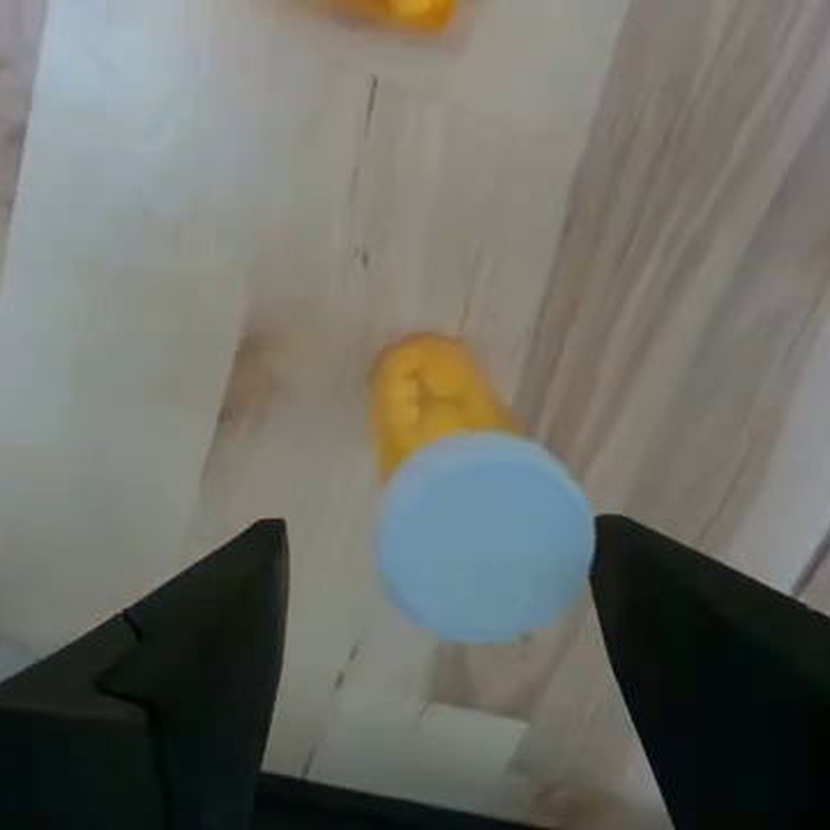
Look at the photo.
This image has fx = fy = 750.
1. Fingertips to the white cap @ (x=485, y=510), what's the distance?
Roughly 1.0 inches.
